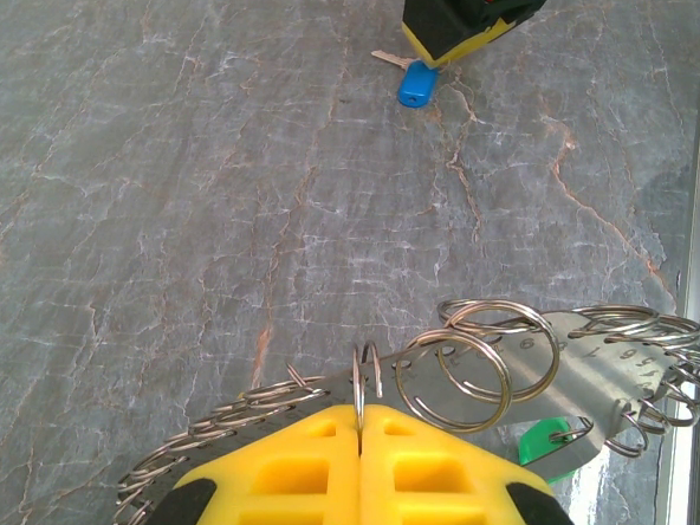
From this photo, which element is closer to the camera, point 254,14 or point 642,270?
point 642,270

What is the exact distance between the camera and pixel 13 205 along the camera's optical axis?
284 mm

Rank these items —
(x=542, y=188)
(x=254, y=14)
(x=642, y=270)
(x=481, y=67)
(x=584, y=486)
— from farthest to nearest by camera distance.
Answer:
(x=254, y=14), (x=481, y=67), (x=542, y=188), (x=642, y=270), (x=584, y=486)

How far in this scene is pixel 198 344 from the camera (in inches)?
9.29

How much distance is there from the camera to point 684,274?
0.833ft

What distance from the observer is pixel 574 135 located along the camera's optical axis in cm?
30.9

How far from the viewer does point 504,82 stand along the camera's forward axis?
0.338 metres

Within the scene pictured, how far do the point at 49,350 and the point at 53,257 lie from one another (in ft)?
0.190

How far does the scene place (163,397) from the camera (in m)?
0.223

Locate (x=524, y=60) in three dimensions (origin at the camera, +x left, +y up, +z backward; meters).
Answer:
(-0.133, 0.154, -0.351)

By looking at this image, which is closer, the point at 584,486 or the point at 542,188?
the point at 584,486

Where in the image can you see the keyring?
(572, 357)

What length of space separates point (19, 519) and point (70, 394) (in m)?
0.053

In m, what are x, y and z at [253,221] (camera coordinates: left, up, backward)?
(0.057, 0.024, -0.275)

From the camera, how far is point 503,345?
0.114 metres

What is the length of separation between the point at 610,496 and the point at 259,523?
0.197 metres

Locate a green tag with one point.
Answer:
[546, 442]

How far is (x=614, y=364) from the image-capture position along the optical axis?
11.9 cm

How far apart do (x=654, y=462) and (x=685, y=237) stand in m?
0.135
